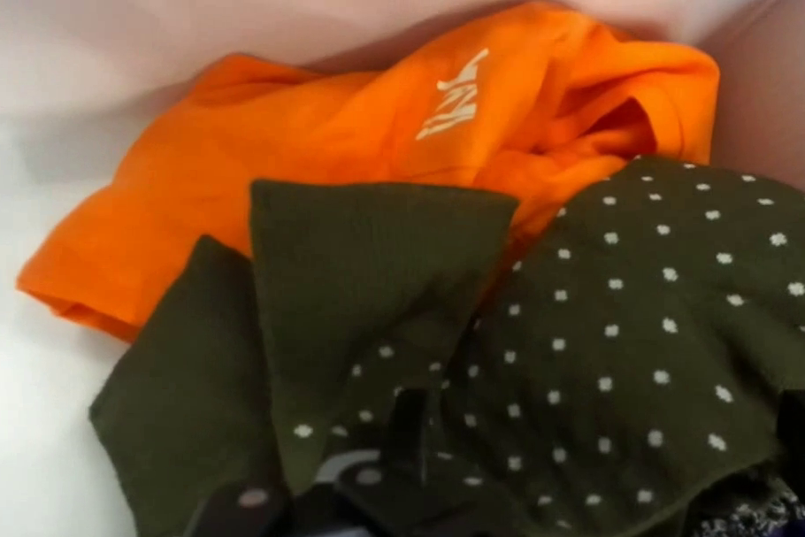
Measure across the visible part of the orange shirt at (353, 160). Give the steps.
Real size ≈ 22.3 cm
Edges: (56, 226), (719, 81)
Size in the image = √((719 − 56)² + (226 − 81)²) = 679 px
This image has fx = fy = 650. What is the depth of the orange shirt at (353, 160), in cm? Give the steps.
Distance from the camera = focal length × real size / size in the image = 650 × 22.3 / 679 = 21.3 cm
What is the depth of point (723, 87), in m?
0.255
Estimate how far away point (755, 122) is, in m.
0.244
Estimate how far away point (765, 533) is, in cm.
20.0
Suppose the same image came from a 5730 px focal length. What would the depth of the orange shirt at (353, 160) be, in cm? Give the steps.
Distance from the camera = focal length × real size / size in the image = 5730 × 22.3 / 679 = 188.2 cm
